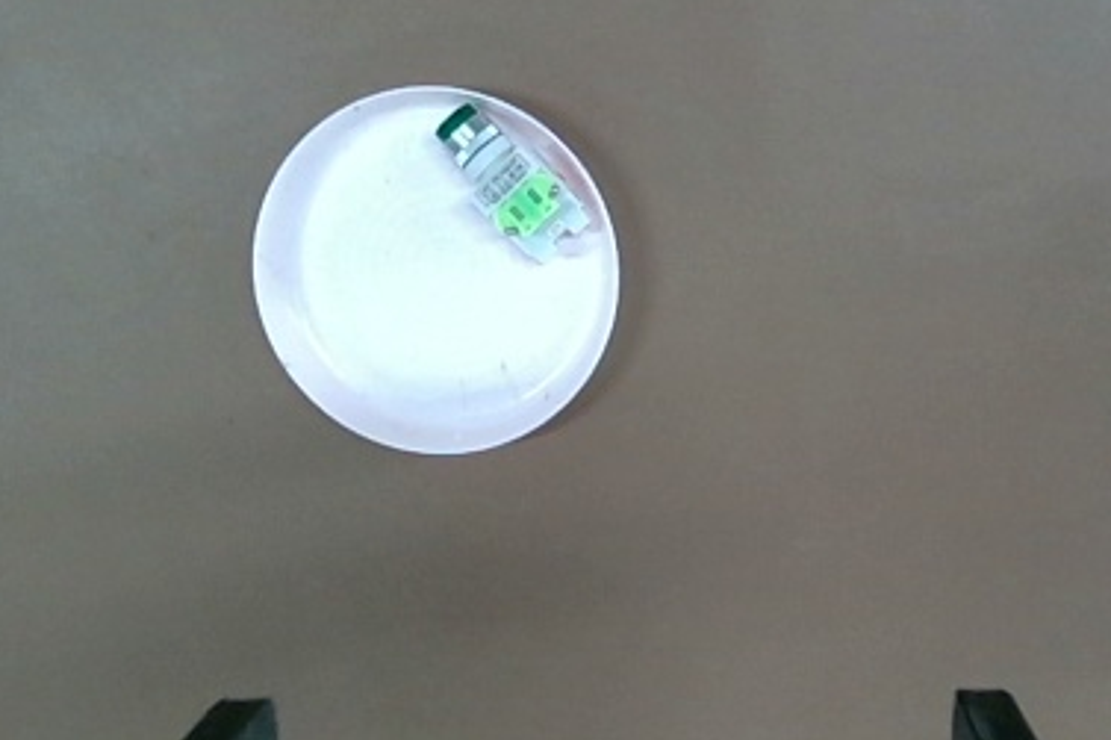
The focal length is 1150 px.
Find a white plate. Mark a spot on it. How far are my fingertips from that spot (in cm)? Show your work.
Where the fingertips would meet: at (624, 719), depth ≈ 16.4 cm
White plate: at (422, 331), depth ≈ 59.0 cm
Ahead = object depth - fingertip depth = 59.0 - 16.4 = 42.6 cm
Right of the fingertips ≈ -13.1 cm
Down from the fingertips ≈ -3.9 cm
Total distance = √(ahead² + right² + down²) = √(42.6² + (-13.1)² + (-3.9)²) = 44.7 cm
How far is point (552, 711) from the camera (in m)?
0.62
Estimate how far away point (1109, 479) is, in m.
0.58
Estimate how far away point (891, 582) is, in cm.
59.7
